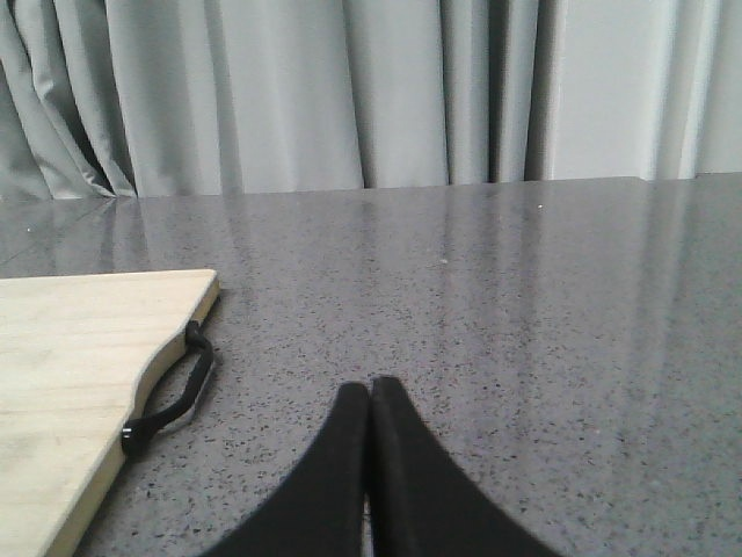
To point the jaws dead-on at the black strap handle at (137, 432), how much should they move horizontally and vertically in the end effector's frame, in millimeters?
It's 105 millimeters to the left and 88 millimeters down.

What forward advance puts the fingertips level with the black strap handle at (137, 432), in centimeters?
11.6 centimeters forward.

